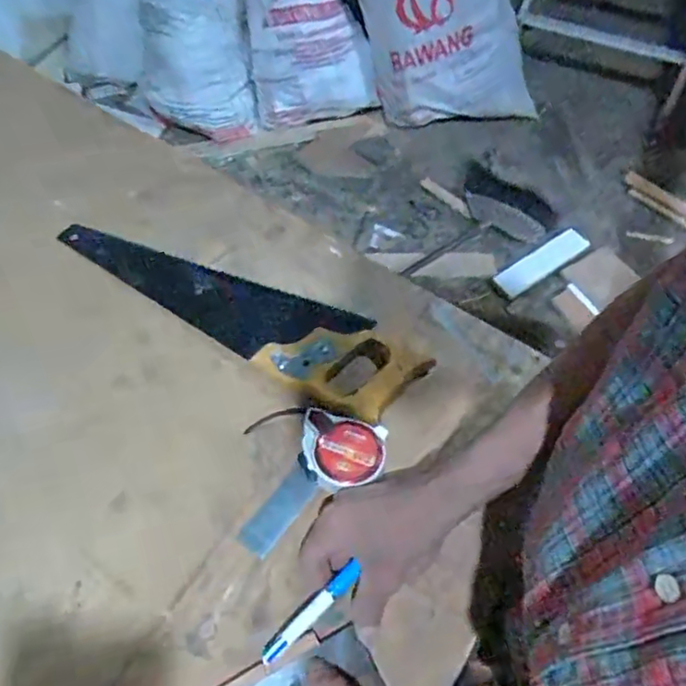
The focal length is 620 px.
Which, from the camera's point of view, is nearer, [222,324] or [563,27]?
[222,324]

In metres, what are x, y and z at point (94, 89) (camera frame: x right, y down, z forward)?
(-0.806, -0.824, 1.988)

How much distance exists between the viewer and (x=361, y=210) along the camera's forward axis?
5.779 ft

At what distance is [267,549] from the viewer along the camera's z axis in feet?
1.681

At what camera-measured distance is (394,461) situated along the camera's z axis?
54.9cm

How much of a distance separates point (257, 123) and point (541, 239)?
903 mm

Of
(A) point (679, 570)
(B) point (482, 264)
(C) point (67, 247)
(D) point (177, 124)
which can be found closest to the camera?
(A) point (679, 570)

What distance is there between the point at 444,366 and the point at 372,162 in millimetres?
1328

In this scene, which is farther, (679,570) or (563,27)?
(563,27)

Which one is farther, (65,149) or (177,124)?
(177,124)

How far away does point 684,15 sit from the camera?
2362 millimetres

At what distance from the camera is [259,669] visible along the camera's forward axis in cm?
46.0

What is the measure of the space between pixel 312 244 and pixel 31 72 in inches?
17.66

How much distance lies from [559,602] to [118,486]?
376mm

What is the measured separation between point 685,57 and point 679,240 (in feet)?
1.655

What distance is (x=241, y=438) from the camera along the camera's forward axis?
0.558m

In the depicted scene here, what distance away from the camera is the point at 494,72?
5.926 ft

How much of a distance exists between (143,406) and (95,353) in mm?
73

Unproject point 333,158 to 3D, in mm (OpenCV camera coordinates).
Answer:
(-28, -550, 1834)

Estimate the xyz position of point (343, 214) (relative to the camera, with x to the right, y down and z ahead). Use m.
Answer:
(0.000, -0.367, 1.763)

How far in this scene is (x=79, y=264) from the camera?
0.649m

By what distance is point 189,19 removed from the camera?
1.728m

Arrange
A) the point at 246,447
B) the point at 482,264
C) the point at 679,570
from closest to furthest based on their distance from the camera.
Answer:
the point at 679,570 < the point at 246,447 < the point at 482,264
